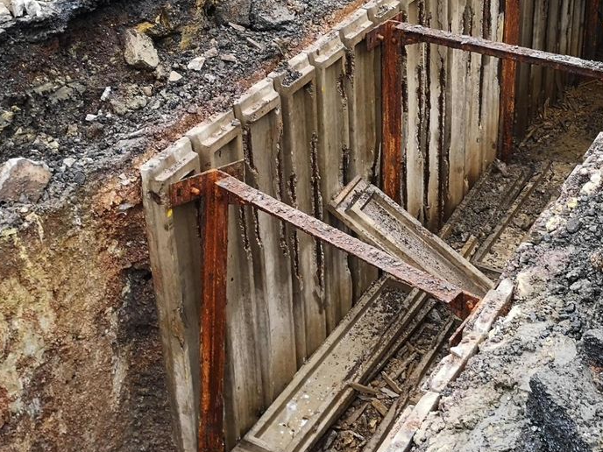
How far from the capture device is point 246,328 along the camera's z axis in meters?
5.52

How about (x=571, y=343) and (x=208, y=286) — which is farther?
(x=208, y=286)

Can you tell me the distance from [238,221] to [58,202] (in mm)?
1009

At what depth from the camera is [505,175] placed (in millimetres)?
8376

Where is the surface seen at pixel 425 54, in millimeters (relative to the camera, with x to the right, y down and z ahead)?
(891, -1234, 6462)

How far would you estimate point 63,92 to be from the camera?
5062mm

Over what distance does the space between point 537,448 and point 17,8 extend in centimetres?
371

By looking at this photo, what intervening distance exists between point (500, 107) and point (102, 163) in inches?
173

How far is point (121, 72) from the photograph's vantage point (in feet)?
17.3

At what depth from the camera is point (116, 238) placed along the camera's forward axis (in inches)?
188

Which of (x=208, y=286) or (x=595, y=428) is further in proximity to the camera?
(x=208, y=286)

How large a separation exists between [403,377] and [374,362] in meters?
0.23

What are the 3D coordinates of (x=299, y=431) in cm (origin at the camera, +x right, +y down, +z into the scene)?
(0, 129, 582)

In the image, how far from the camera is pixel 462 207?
26.0 feet

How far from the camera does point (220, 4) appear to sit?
18.8 ft

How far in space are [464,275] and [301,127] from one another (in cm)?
158

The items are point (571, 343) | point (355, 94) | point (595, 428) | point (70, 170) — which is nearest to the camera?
point (595, 428)

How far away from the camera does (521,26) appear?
816cm

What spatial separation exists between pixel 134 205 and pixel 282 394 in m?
1.87

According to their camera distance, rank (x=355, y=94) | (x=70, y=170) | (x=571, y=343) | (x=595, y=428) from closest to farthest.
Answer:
(x=595, y=428)
(x=571, y=343)
(x=70, y=170)
(x=355, y=94)

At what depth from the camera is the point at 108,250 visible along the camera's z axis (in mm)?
4776

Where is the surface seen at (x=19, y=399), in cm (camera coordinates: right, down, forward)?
(-132, 82, 461)

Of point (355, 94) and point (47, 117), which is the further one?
point (355, 94)
